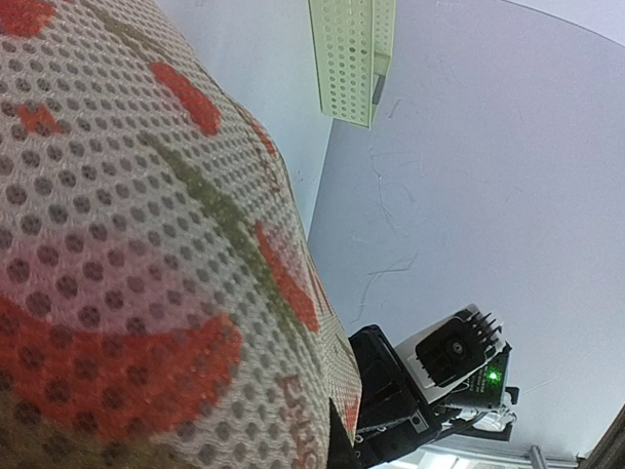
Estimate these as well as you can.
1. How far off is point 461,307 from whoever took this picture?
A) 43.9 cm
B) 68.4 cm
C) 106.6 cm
B
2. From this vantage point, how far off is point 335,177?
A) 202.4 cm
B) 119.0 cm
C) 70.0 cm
C
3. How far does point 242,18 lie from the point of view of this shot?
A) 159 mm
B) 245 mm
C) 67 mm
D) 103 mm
B
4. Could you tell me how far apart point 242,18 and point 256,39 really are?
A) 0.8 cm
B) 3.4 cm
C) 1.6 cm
B
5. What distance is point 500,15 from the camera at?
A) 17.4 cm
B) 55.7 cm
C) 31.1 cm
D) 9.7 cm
B
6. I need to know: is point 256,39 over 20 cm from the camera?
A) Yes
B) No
A
